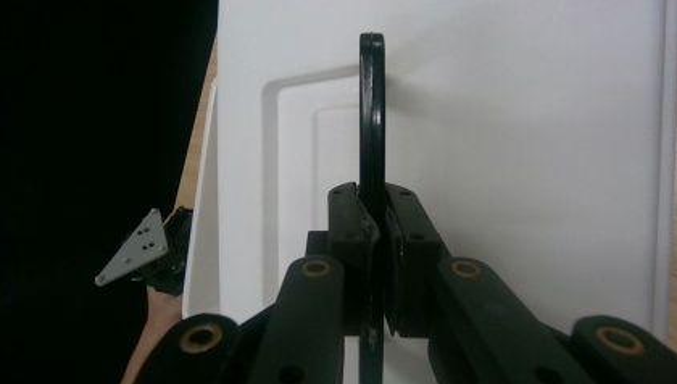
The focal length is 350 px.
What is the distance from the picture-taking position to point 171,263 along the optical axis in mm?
392

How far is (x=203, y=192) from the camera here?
12.64 inches

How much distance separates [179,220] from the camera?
17.48 inches

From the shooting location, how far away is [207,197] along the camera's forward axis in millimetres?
321
